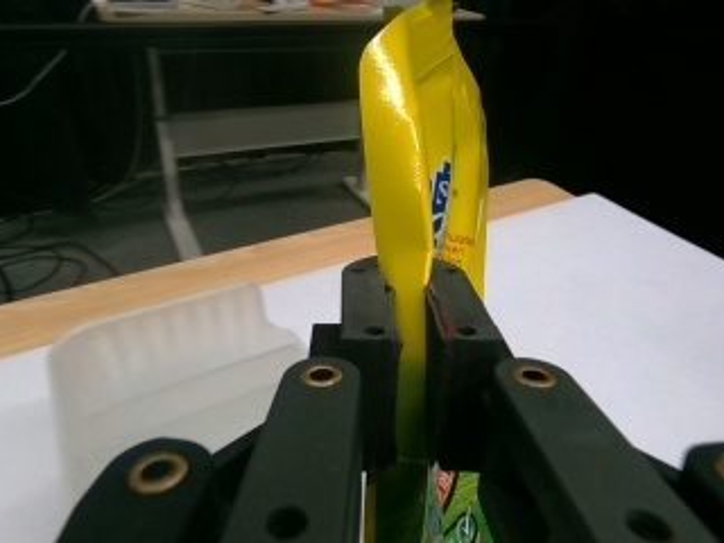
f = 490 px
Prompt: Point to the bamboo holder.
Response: This photo doesn't show any bamboo holder.

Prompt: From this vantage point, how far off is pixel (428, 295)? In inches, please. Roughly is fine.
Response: 4 in

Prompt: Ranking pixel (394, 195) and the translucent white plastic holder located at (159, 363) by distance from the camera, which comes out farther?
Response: the translucent white plastic holder located at (159, 363)

